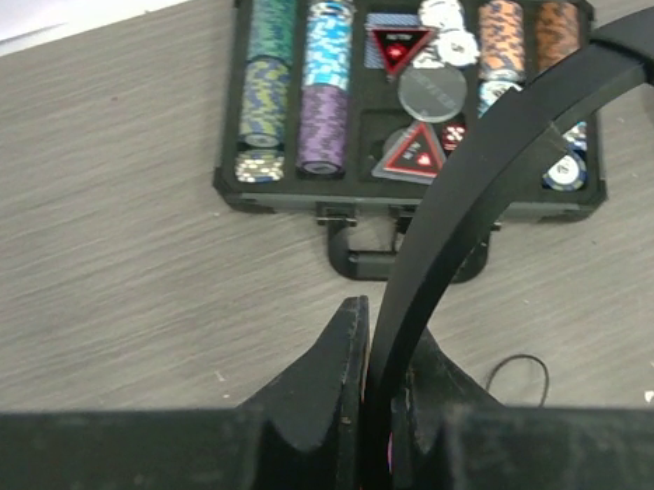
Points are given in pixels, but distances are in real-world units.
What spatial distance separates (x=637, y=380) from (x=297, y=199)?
1.089ft

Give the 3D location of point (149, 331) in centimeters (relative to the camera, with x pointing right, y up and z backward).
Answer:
(-15.3, -7.5, -54.4)

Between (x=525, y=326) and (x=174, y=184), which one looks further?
(x=174, y=184)

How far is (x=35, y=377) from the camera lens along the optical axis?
0.541 meters

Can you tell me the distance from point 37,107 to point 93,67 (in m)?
0.064

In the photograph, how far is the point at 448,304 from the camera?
0.529 meters

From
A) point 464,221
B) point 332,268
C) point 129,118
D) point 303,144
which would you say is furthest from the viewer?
point 129,118

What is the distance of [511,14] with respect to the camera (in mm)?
523

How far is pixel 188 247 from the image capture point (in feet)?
1.835

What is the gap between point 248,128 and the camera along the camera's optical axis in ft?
1.687

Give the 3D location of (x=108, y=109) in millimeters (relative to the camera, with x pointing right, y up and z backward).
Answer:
(-207, 129, -598)

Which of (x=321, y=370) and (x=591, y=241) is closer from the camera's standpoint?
(x=321, y=370)

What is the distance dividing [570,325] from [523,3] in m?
0.295

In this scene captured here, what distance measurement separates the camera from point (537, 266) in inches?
20.93

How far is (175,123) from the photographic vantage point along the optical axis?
590 mm

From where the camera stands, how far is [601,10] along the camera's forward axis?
590 millimetres

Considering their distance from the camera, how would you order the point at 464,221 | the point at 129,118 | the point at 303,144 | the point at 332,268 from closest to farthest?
the point at 464,221, the point at 303,144, the point at 332,268, the point at 129,118

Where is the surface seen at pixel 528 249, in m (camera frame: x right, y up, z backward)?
(0.184, -0.004, -0.536)

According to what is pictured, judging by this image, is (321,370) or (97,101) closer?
(321,370)

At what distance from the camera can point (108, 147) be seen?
0.589 meters

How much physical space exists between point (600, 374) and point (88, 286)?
0.455 m

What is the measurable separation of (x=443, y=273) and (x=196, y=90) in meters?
0.552

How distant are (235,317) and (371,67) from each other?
0.250 metres
